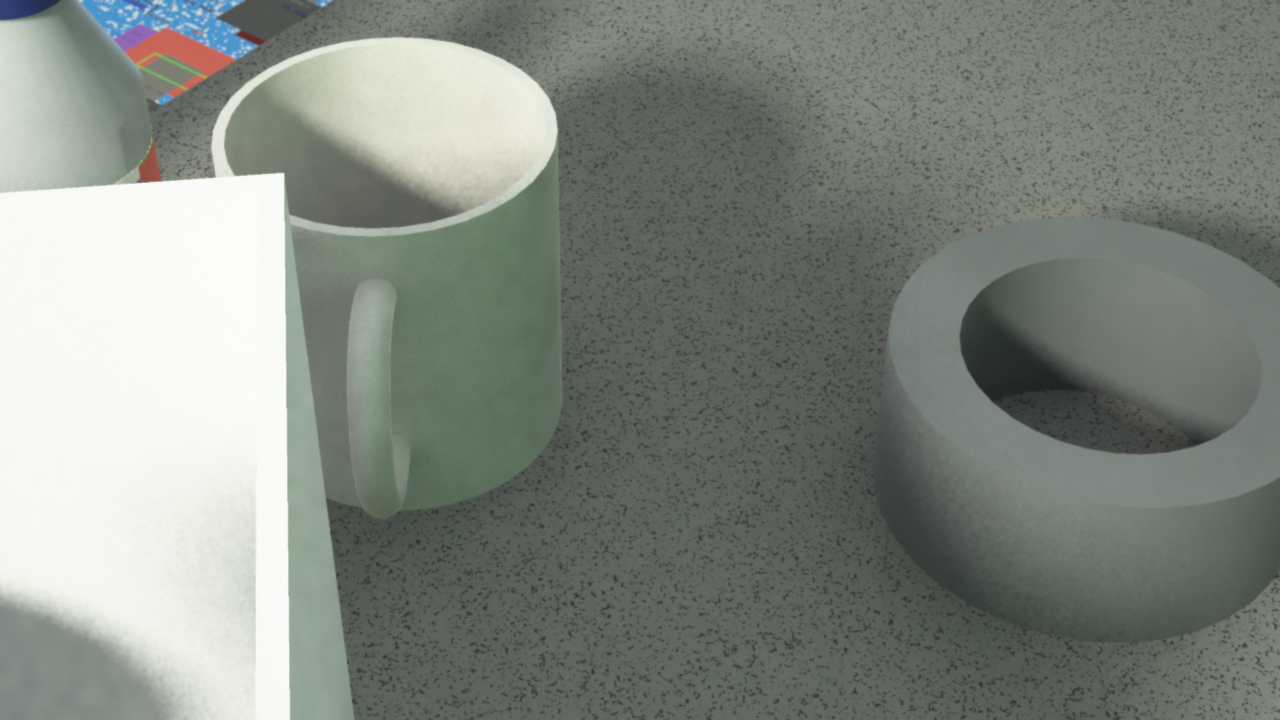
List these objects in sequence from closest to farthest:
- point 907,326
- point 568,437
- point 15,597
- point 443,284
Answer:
point 15,597, point 443,284, point 907,326, point 568,437

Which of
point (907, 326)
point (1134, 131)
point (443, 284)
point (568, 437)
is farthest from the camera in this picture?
point (1134, 131)

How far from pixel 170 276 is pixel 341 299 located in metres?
0.12

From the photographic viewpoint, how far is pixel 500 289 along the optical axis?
0.50m

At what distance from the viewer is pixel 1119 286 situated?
54.9 cm

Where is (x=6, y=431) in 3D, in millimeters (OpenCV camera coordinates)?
(-120, 14, 384)

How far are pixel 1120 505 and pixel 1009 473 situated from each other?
0.088 feet

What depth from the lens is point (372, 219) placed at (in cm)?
57.6

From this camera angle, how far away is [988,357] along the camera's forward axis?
557mm

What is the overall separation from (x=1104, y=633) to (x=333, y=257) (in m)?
0.21

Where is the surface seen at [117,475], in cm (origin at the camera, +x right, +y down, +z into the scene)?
(-10.2, 2.3, 39.6)

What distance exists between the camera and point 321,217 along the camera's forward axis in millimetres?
567

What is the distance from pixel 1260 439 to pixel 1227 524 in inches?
0.95

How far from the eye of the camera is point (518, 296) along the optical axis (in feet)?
1.67

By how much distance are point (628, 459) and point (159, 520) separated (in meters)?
0.17

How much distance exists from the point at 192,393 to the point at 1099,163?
368 millimetres

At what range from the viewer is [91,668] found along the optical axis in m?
0.43

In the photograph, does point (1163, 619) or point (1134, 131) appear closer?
point (1163, 619)

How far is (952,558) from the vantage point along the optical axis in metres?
0.51

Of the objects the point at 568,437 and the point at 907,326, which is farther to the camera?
the point at 568,437

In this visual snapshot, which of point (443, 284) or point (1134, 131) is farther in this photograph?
point (1134, 131)

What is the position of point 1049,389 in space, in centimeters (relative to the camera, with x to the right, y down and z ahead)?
(11.6, 0.8, 57.6)

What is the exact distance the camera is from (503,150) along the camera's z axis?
549 mm
